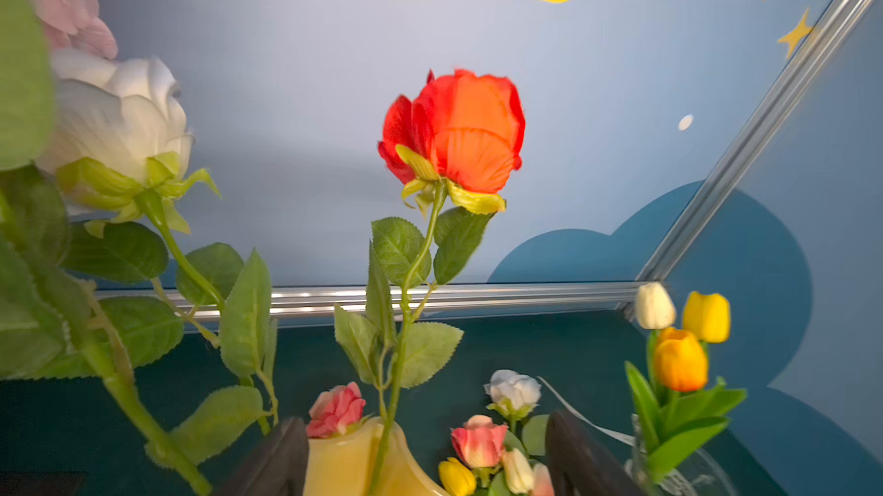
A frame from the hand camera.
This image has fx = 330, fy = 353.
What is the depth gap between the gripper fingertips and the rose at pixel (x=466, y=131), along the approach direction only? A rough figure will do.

approx. 9 cm

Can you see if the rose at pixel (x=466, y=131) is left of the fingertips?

nope

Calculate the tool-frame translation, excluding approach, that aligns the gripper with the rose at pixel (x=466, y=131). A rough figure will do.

right: 2 cm, up: 6 cm

